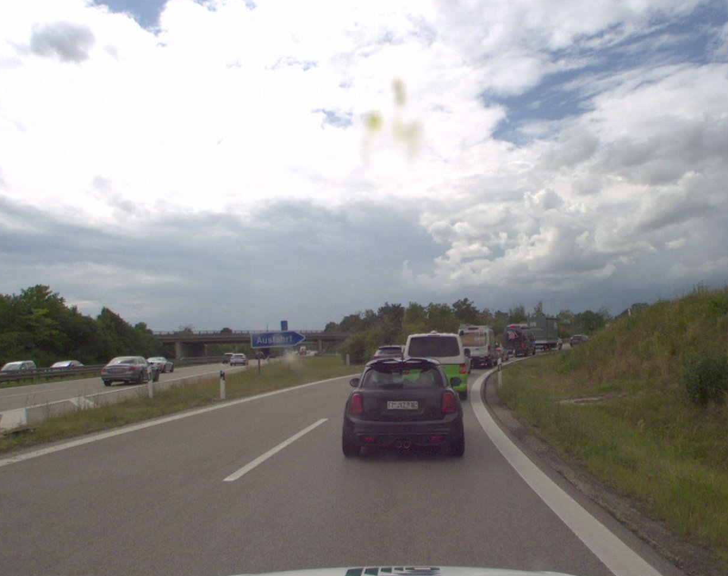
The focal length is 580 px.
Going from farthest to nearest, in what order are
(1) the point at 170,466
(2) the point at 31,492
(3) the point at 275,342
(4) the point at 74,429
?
(3) the point at 275,342
(4) the point at 74,429
(1) the point at 170,466
(2) the point at 31,492

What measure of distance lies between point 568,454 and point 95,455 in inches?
276

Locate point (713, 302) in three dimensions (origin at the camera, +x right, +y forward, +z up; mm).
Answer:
(10402, 16814, -450)

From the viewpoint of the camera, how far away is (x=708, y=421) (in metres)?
10.6

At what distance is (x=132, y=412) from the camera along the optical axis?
13.4 meters

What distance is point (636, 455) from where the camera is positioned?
7307mm

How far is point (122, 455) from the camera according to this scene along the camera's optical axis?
8.66 metres

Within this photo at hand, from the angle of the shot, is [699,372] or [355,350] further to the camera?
[355,350]

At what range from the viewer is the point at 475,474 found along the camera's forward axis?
6729 millimetres

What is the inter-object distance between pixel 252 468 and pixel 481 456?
313cm

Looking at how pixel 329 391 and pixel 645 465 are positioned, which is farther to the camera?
pixel 329 391

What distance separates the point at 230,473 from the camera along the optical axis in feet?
23.4

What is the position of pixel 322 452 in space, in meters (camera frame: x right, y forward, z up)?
(-0.60, 8.37, -2.41)

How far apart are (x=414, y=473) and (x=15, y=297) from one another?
8418 centimetres

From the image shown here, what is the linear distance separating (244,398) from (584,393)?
1043 centimetres

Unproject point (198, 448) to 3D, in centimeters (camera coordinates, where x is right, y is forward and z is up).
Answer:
(-262, 907, -253)

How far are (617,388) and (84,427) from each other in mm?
13590

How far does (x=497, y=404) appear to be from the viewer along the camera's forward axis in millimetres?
15564

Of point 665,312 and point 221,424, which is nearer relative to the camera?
point 221,424

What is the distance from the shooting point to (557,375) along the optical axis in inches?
1059

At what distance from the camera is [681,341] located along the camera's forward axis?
646 inches

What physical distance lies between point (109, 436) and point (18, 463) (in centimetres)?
246

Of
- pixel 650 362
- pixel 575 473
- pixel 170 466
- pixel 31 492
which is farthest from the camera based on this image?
pixel 650 362
